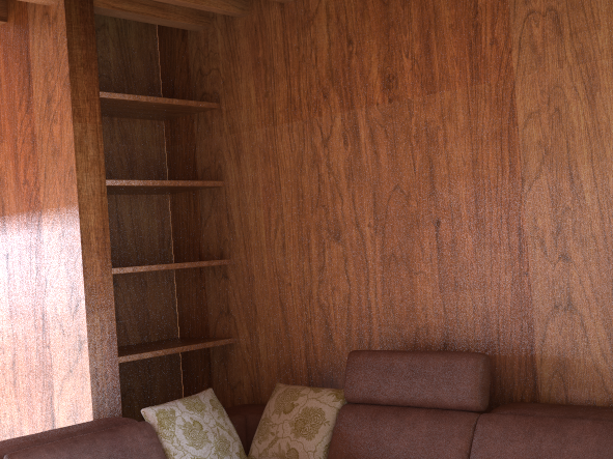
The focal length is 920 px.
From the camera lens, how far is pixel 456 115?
3.57 metres

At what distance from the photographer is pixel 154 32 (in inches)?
186

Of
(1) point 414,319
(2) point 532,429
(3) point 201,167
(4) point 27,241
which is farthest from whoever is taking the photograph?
(3) point 201,167

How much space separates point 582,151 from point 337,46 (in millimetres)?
1219

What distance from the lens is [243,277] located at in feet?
14.4

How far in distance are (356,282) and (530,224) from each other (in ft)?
2.82

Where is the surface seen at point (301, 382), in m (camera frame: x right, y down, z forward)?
(-0.02, 0.69, 4.16)

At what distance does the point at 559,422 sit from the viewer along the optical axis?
303 cm

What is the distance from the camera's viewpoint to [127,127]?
455cm

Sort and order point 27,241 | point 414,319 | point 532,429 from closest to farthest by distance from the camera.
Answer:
1. point 532,429
2. point 414,319
3. point 27,241

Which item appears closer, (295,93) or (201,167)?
(295,93)

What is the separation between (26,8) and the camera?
4019 mm

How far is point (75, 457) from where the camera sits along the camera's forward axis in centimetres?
330

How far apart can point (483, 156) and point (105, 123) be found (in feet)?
6.30

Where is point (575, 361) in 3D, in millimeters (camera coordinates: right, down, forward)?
(961, 471, 3279)

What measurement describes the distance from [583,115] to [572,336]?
79cm

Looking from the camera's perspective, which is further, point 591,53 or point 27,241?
point 27,241

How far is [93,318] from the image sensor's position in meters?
3.83

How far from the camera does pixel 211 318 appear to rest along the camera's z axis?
14.9ft

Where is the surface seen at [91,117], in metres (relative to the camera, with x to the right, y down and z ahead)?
(-0.91, -0.47, 3.89)

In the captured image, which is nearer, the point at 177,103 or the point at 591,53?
the point at 591,53

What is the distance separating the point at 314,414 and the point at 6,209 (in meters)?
1.70

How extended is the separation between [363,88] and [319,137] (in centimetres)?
31
